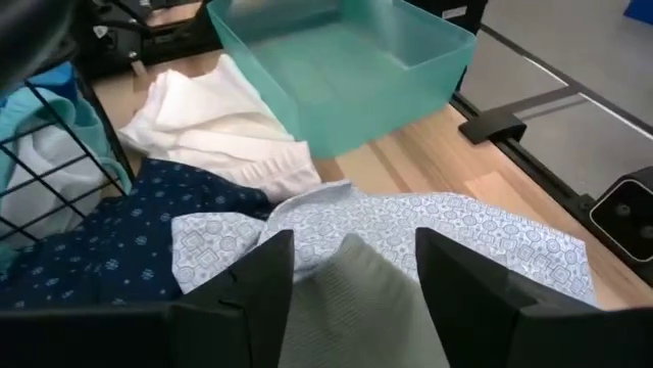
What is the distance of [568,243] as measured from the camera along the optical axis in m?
0.18

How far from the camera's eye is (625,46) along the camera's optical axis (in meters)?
1.95

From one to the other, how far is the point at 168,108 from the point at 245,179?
0.15 metres

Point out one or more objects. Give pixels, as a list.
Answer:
- grey cloth [351,306]

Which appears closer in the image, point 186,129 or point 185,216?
point 185,216

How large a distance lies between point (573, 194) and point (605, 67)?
2170 millimetres

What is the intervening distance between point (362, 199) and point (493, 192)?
13.3 centimetres

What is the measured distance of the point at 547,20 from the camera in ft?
7.26

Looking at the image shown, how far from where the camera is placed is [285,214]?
17.6 centimetres

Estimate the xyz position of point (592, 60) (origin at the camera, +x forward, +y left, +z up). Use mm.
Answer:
(1877, -1516, 727)

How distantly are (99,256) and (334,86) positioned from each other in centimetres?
28.8

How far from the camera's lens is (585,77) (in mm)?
1784

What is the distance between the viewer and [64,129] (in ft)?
0.69

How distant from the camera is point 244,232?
162 millimetres

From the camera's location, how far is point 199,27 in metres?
0.43

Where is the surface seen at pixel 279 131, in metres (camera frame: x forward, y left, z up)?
(0.313, 0.047, 0.053)

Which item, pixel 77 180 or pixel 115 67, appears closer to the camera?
pixel 77 180

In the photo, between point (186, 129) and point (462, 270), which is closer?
point (462, 270)
